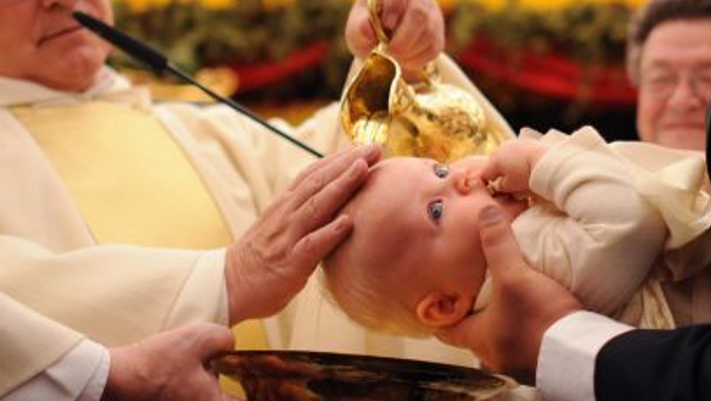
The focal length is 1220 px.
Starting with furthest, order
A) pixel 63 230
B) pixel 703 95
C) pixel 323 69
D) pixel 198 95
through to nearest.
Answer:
pixel 323 69 > pixel 198 95 > pixel 703 95 > pixel 63 230

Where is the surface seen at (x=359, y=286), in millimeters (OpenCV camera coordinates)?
(8, 135, 1940)

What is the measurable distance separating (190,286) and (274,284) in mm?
238

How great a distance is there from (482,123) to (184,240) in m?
0.83

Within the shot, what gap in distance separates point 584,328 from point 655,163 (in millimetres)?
490

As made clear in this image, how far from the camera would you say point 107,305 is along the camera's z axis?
2343 millimetres

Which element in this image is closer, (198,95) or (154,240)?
(154,240)

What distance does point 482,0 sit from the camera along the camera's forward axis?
25.1ft

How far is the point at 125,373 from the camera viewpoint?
193 centimetres

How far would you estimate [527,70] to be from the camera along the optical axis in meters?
7.28

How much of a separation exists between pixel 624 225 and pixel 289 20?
5.98 meters

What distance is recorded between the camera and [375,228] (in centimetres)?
191

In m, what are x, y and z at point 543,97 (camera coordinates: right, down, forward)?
(1.16, -0.63, 7.43)

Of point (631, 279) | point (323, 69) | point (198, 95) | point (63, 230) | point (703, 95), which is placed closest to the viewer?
point (631, 279)

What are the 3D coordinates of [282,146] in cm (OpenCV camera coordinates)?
(-19, -14, 317)

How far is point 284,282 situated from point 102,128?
107 centimetres

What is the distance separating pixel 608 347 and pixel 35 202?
1.64 metres

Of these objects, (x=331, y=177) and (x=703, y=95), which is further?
(x=703, y=95)

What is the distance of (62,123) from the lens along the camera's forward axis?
119 inches

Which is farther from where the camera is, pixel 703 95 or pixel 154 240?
pixel 703 95

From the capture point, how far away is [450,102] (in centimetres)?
226

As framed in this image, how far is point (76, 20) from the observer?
2995 millimetres

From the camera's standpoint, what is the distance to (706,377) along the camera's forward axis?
1338mm
